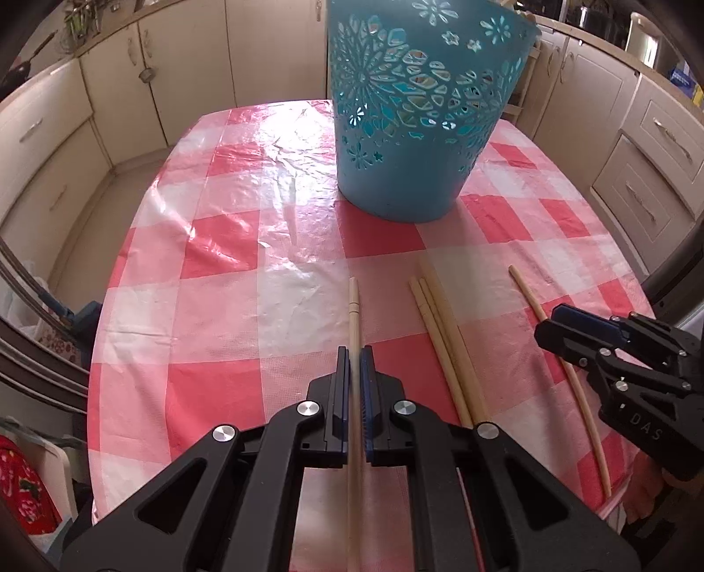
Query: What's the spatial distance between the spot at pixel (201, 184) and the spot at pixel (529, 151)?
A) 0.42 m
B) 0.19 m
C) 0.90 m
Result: A
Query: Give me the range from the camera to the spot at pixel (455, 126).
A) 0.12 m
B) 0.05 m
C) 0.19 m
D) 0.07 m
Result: A
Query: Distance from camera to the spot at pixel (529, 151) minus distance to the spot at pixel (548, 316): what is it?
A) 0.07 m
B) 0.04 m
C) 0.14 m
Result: C
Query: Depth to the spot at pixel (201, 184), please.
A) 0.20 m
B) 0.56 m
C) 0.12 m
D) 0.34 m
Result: A
